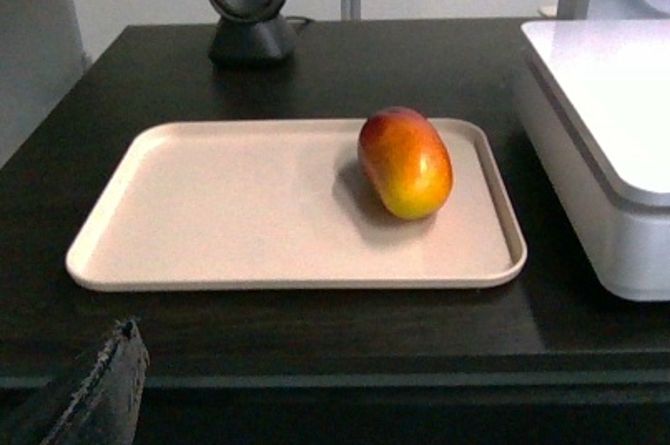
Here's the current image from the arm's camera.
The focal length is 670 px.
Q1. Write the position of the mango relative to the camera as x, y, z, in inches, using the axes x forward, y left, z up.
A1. (18.3, -1.5, 0.4)

